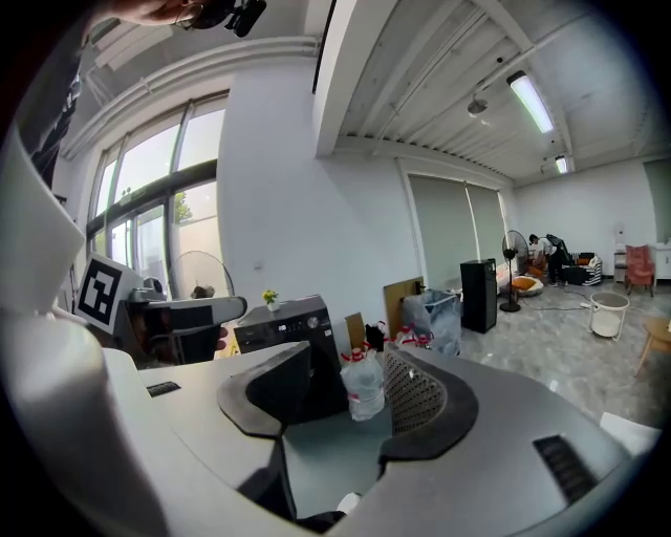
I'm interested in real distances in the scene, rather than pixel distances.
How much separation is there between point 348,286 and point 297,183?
4.312 ft

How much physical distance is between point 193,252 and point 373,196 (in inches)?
95.32

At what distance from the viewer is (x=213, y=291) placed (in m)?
1.314

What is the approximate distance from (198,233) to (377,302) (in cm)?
248.1

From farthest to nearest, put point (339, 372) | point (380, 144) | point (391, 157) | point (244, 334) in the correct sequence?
point (391, 157) > point (380, 144) > point (339, 372) > point (244, 334)

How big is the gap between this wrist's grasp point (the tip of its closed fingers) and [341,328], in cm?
156.1

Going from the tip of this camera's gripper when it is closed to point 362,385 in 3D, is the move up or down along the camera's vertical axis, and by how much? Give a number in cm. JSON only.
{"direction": "down", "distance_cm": 69.5}

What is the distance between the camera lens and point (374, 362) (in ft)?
3.047

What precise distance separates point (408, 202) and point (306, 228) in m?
1.403

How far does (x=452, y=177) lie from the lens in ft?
7.845

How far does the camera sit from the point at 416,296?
187.1 centimetres

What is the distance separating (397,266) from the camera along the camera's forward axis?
76.05 inches

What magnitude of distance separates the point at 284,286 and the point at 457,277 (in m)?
2.785

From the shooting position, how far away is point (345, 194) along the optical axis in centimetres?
176.7

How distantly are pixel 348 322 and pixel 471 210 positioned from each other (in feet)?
10.654

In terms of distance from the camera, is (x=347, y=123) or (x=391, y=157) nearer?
(x=347, y=123)

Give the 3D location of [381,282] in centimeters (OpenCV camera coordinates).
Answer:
(47.6, 17.5, 186.9)

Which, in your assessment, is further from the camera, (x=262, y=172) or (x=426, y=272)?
(x=426, y=272)

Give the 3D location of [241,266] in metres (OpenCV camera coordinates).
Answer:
(-1.047, -0.013, 1.508)

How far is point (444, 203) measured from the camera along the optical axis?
2387 millimetres

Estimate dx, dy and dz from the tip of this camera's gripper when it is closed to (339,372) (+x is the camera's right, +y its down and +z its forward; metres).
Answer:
(-0.008, 0.650, 0.847)

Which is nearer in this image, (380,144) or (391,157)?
(380,144)

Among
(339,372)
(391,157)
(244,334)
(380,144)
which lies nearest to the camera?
(244,334)

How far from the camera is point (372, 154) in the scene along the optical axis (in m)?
1.783

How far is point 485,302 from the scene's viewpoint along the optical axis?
5.570 feet

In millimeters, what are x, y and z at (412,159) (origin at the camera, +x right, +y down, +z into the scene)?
(1086, -1655, 2034)

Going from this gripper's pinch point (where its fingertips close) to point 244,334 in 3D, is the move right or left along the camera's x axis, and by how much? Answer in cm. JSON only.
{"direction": "left", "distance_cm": 56.8}
